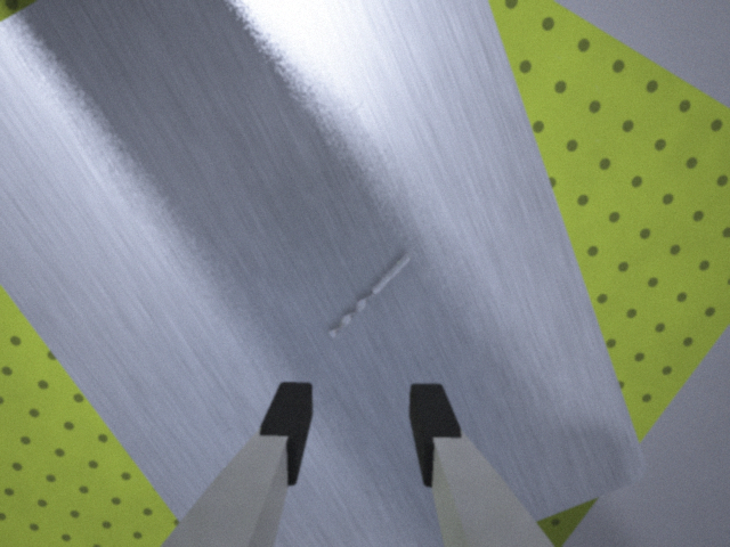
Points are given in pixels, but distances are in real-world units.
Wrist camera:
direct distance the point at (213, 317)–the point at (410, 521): 20.6 cm
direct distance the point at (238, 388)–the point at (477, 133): 21.7 cm
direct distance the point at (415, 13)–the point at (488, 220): 11.9 cm
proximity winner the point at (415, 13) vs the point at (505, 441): The point at (415, 13)
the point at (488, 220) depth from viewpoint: 21.9 cm
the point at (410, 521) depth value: 27.1 cm
